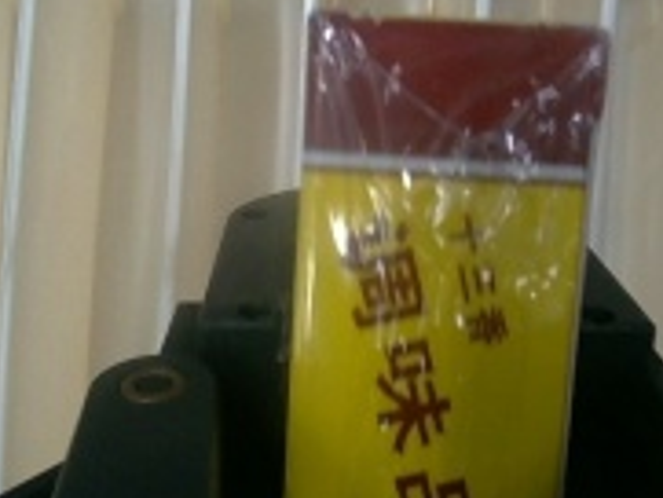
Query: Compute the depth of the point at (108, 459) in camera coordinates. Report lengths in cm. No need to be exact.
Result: Approximately 6cm.
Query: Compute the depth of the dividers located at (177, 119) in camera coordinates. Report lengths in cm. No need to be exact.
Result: Approximately 18cm.
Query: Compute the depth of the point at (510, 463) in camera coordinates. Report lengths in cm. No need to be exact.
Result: Approximately 7cm.
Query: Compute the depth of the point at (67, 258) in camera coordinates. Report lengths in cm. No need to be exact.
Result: Approximately 19cm.
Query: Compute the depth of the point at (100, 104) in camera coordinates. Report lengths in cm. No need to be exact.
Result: Approximately 18cm.
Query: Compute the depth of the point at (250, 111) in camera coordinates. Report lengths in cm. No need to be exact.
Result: Approximately 19cm.
